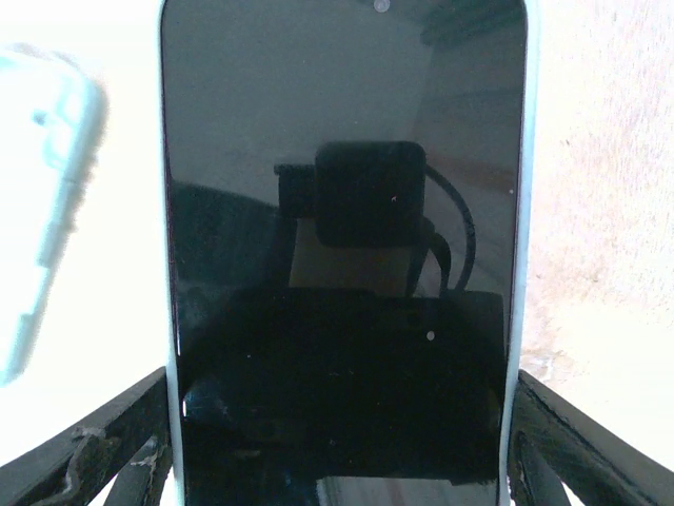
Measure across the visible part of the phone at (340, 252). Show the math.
True size ≈ 7.2 cm
Edges: (169, 252), (526, 252)
Size in the image = 526 - 169 = 357 px
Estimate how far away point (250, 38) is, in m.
0.075
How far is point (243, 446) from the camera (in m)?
0.084
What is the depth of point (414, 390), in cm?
8.2
